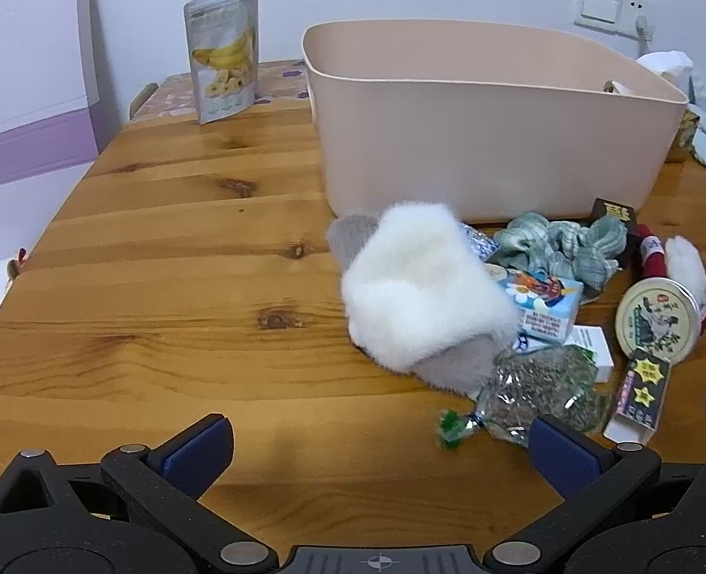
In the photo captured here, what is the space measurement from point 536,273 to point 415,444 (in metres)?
0.12

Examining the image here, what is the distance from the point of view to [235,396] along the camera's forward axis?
0.775 ft

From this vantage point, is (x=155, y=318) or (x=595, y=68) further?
(x=595, y=68)

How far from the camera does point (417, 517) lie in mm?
185

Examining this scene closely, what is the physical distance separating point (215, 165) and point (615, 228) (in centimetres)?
34.8

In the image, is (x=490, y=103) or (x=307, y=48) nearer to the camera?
(x=490, y=103)

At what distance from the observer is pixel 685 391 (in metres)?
0.22

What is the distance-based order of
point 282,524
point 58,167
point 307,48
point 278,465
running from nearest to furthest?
1. point 282,524
2. point 278,465
3. point 307,48
4. point 58,167

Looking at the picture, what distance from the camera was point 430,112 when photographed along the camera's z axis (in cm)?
25.6

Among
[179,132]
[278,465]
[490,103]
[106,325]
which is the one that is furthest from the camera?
[179,132]

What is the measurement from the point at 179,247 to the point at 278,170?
12.3 cm

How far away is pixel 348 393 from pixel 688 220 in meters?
0.36

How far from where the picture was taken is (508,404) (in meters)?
0.20

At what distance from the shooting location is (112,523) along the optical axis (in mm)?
62

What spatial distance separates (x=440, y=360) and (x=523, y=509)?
8.2 centimetres

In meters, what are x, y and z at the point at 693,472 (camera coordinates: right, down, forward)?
(0.074, 0.040, 0.074)

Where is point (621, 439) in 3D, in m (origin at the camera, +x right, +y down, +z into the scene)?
(0.137, 0.077, 0.199)

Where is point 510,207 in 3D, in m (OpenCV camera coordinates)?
(0.113, -0.058, 0.317)

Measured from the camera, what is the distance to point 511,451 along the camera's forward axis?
20.6cm

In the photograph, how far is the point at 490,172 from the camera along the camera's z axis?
0.29 metres

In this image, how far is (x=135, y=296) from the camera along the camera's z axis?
294mm

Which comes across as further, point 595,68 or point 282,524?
point 595,68

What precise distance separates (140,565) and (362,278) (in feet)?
0.63
